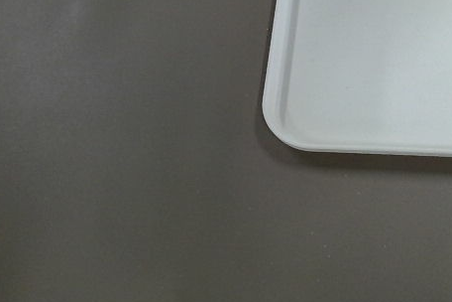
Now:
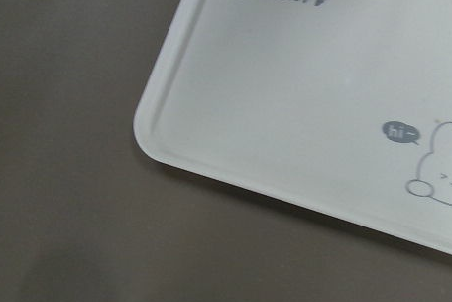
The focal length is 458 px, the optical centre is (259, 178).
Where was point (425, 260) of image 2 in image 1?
out of view
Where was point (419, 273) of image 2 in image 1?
out of view
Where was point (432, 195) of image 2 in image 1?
out of view
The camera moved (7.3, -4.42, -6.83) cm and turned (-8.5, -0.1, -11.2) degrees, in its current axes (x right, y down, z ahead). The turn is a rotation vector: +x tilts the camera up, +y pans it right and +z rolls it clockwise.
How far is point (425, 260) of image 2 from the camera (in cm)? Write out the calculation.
In image 1: out of view, so can't triangulate
Depth by eye ≈ 32.8 cm
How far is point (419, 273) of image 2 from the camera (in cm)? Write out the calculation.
In image 1: out of view, so can't triangulate
Depth by eye ≈ 32.6 cm
